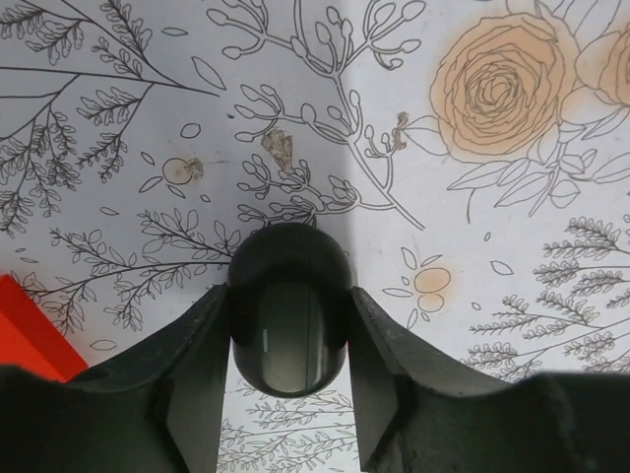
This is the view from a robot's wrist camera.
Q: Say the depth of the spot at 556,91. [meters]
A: 0.12 m or so.
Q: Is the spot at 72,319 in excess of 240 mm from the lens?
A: No
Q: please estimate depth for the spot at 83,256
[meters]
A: Around 0.14 m.
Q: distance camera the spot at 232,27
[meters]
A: Depth: 0.11 m.
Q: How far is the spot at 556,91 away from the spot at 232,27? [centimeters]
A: Close to 9 cm.
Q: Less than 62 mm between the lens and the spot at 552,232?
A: No
